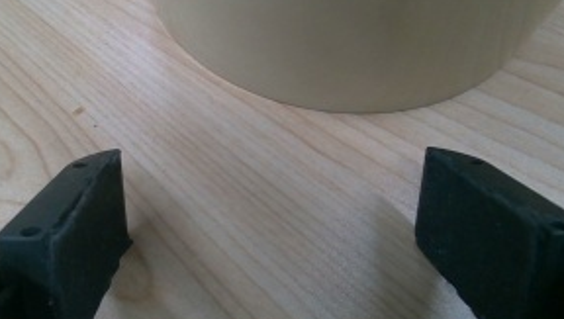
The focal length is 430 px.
At what distance from the camera does point (322, 153) appear, in centimeters? Approx. 11.7 centimeters.
At what distance from the camera does point (239, 298) appear, in centimeters? Approx. 9.7 centimeters.
At what distance from the camera does point (498, 208) appear, in centimeters? Approx. 7.2 centimeters.
